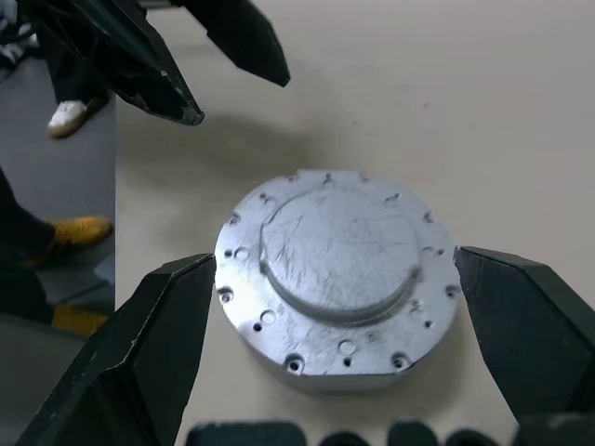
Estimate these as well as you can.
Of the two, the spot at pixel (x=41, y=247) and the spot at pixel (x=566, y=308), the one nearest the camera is the spot at pixel (x=566, y=308).
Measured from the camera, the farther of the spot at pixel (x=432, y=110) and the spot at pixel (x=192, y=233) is the spot at pixel (x=432, y=110).
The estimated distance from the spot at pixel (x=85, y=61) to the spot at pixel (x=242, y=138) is 92 millimeters.
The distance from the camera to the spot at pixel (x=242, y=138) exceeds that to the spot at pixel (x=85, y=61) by 73 millimeters.
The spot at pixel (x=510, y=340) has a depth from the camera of 77 millimeters.
